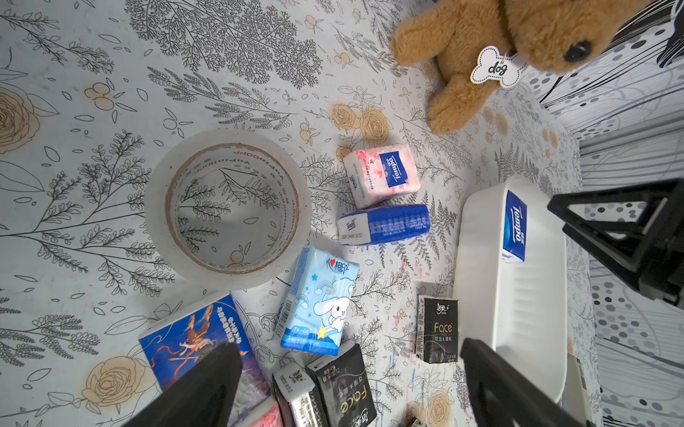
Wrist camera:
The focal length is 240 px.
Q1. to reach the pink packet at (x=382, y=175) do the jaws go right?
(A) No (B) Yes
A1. (B)

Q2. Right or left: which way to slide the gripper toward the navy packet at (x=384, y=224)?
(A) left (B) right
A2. (B)

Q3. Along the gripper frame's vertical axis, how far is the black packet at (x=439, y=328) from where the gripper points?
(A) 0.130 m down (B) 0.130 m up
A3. (A)

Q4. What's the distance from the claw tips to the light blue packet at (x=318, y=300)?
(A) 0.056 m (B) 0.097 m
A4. (B)

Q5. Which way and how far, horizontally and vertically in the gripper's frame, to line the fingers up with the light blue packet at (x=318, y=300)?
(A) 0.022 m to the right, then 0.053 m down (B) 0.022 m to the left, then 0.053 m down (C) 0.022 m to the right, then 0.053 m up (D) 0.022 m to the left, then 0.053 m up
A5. (B)

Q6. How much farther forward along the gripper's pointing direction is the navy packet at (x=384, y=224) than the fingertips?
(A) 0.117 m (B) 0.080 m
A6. (A)

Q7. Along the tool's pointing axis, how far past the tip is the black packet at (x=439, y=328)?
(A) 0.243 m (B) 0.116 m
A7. (B)

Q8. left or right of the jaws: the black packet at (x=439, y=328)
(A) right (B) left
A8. (A)

